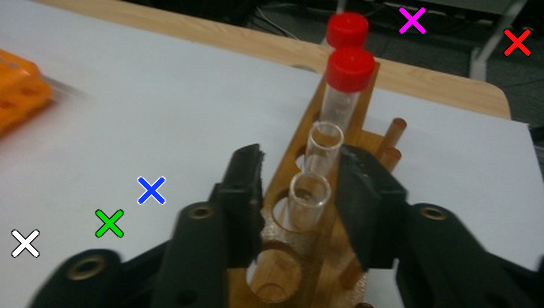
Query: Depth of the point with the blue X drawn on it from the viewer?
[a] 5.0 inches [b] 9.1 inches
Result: [b]
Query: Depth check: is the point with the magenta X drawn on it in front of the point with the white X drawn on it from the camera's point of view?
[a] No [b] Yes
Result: [a]
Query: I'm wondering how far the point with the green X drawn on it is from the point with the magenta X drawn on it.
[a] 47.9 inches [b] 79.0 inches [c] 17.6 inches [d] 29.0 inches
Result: [b]
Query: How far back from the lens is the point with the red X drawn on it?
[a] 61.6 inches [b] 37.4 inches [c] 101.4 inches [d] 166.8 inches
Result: [a]
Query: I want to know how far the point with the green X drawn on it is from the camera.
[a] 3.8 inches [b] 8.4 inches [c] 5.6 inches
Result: [b]
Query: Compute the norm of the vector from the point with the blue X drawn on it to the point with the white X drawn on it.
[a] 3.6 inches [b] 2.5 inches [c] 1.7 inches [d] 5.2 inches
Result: [a]
